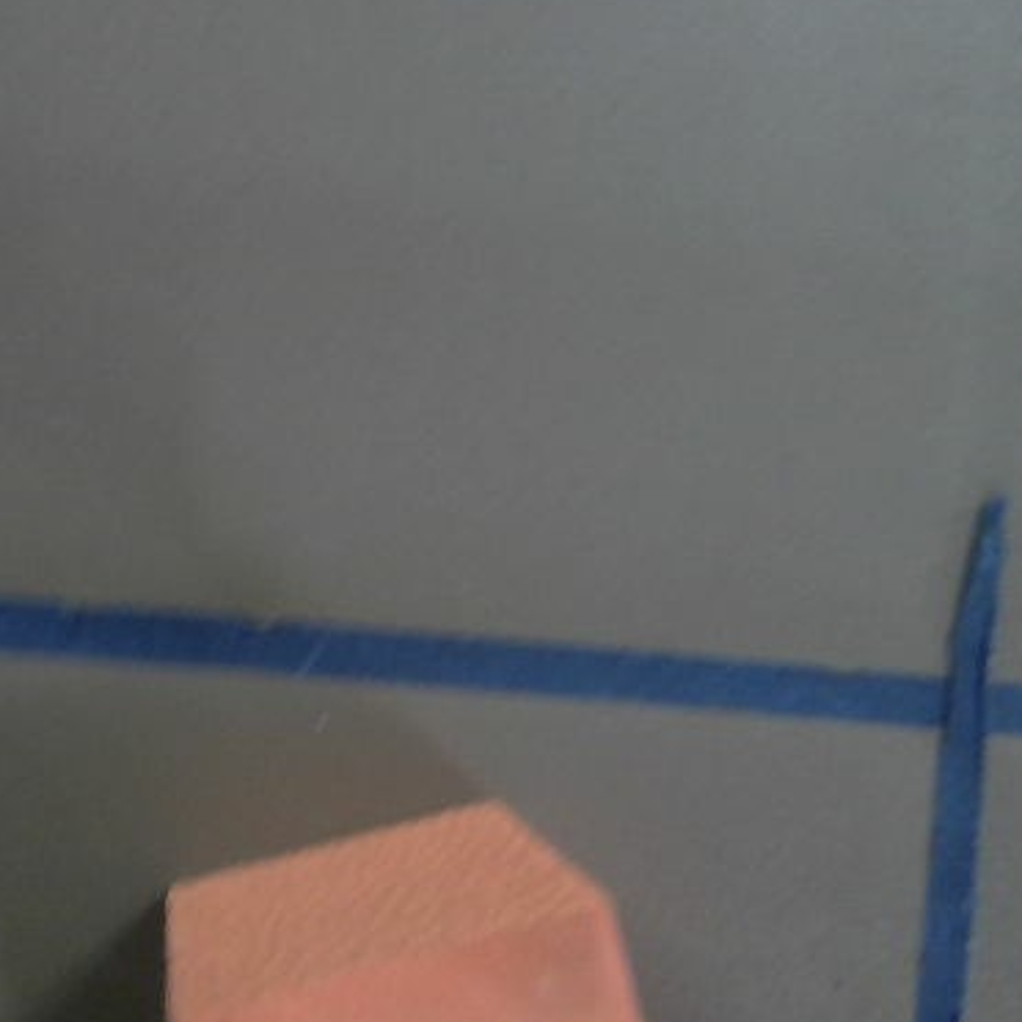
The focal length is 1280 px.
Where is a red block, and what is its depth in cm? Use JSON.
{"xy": [428, 962], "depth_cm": 16.9}
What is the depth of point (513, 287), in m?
0.23
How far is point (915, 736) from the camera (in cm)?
24.1
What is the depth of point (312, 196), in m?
0.23
